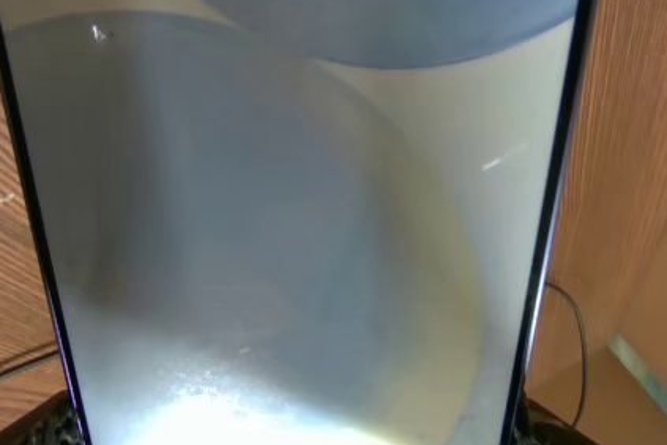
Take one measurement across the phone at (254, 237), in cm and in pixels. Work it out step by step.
Real size: about 7.5 cm
Edge pixels: (35, 237), (549, 237)
Apparent size = 549 - 35 = 514 px
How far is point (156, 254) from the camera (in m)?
0.07
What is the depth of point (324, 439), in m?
0.09
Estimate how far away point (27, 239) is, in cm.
23.7
